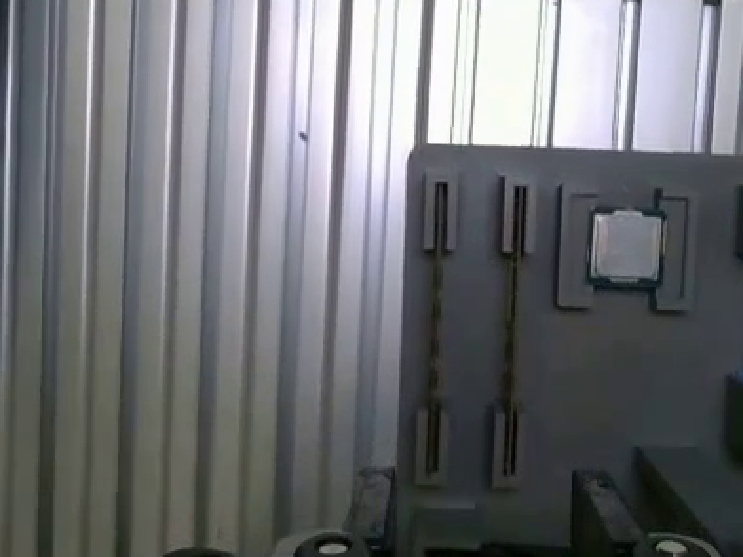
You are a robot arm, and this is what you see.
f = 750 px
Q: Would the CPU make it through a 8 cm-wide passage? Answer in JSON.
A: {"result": true}
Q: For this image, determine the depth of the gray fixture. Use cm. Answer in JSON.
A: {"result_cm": 36.6}
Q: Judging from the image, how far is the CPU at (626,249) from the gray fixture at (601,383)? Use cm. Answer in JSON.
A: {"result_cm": 6.7}
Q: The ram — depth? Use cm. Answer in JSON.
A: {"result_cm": 36.3}
